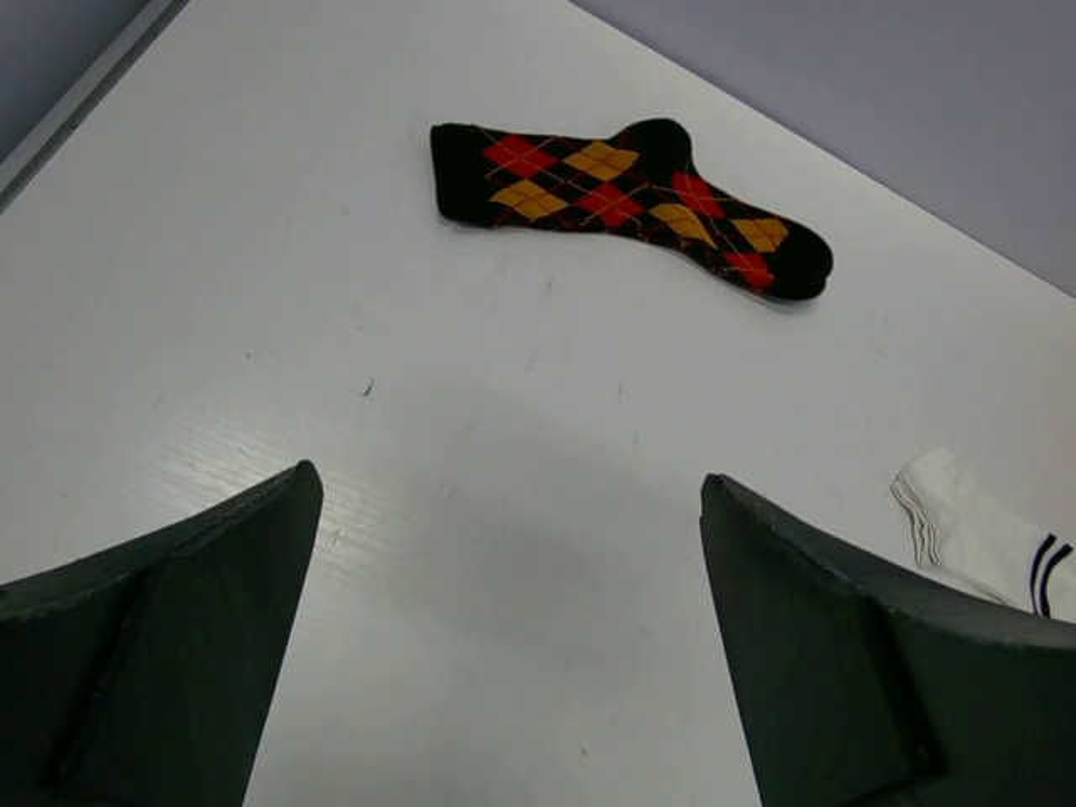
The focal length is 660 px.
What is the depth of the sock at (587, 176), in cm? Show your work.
Actual span ≈ 29.8 cm
Edges: (431, 139), (810, 230)
Span in pixels = √((810 − 431)² + (230 − 139)²) = 390 px
Depth = focal length × actual span / span in pixels = 660 × 29.8 / 390 = 50.4 cm
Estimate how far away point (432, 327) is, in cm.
41.8
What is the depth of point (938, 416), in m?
0.532
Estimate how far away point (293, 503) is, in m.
0.132
